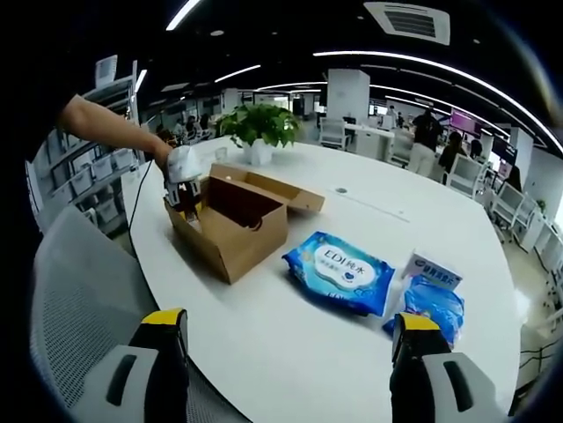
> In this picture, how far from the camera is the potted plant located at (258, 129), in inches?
27.7
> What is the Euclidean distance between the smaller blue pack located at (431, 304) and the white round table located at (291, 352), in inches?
8.1
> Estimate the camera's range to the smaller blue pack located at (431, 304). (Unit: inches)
7.4
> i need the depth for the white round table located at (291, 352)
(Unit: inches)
8.2
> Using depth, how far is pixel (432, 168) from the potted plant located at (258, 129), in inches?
109.6
